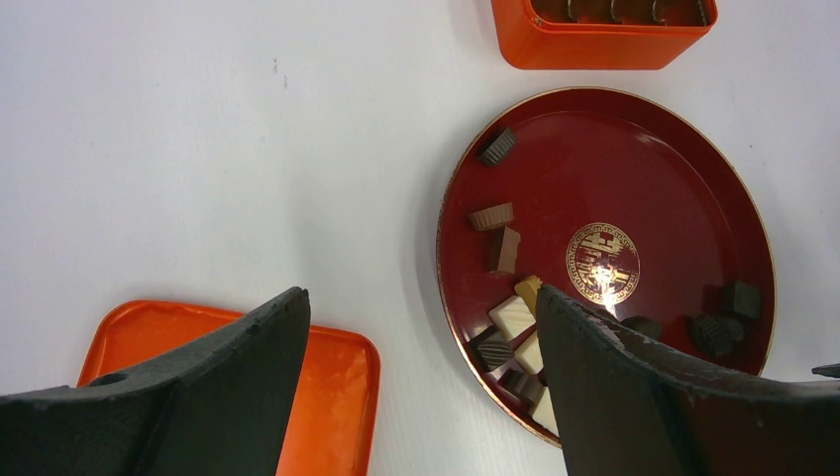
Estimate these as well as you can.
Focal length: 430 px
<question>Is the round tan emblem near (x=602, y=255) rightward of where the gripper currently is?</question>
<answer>yep</answer>
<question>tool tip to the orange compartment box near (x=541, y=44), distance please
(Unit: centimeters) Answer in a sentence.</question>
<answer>Distance from the claw tips to the orange compartment box near (x=541, y=44) is estimated at 29.5 cm.</answer>
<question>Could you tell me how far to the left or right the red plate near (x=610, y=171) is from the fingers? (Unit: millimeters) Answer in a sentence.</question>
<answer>For the fingers to line up with the red plate near (x=610, y=171), the hand should shift 168 mm right.</answer>
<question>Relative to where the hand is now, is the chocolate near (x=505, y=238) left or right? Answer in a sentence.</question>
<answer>To center on the chocolate near (x=505, y=238), the arm must translate right.</answer>
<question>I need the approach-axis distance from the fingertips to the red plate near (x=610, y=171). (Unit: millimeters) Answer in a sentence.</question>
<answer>The approach-axis offset between the TCP and the red plate near (x=610, y=171) is 209 mm.</answer>
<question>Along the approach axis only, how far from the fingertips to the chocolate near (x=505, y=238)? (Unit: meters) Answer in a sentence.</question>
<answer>The axial distance from the jaws to the chocolate near (x=505, y=238) is 0.128 m.</answer>
